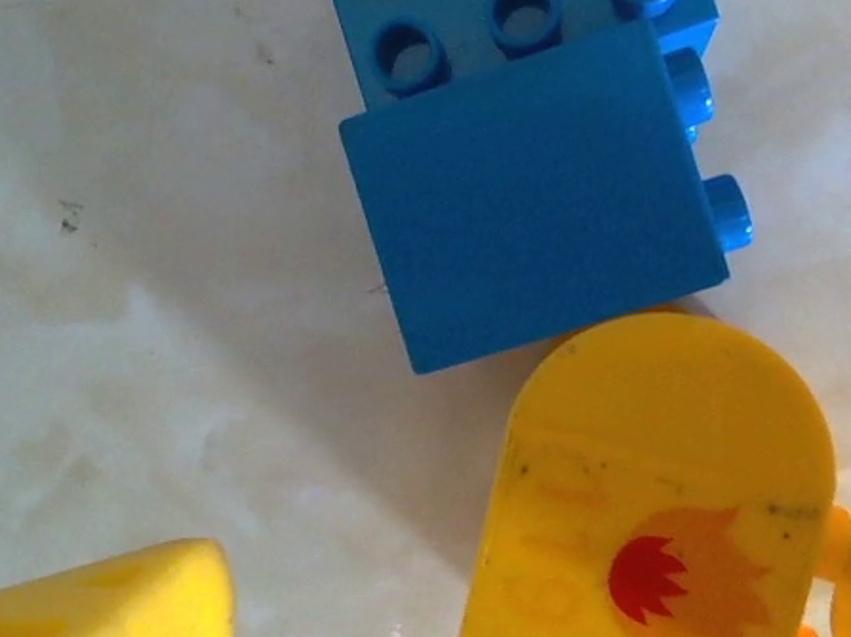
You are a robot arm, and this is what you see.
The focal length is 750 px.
Prompt: How far left/right must the TCP travel to sit in line with the rounded yellow plastic brick located at (644, 552)? Give it in m.
Response: 0.013 right

Prompt: How far is the rounded yellow plastic brick located at (644, 552) from me, looking through this camera? Give it in m. Leave out the unit.
Response: 0.087

